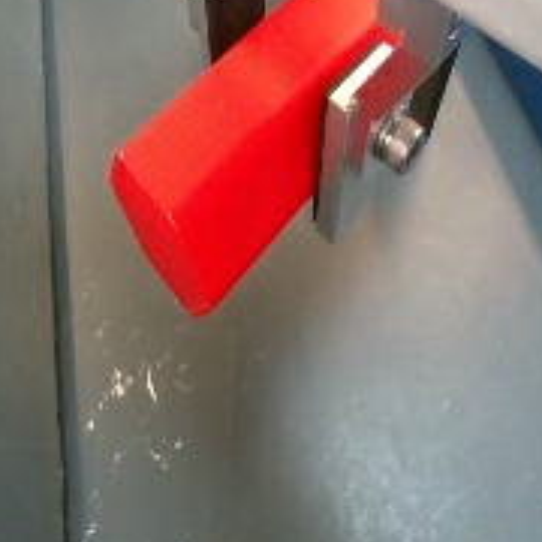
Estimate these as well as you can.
the surface at column 287, row 25 camera depth (mm):
131
line length the surface at column 155, row 308 to the surface at column 365, row 383 (mm):
108
nearest to cam (the surface at column 73, row 525|the surface at column 10, row 124):
surface at column 73, row 525
less depth (the surface at column 468, row 106 vs the surface at column 269, row 423):
surface at column 269, row 423
range to the surface at column 365, row 383 (mm):
227
the surface at column 155, row 308 observed depth (mm):
238
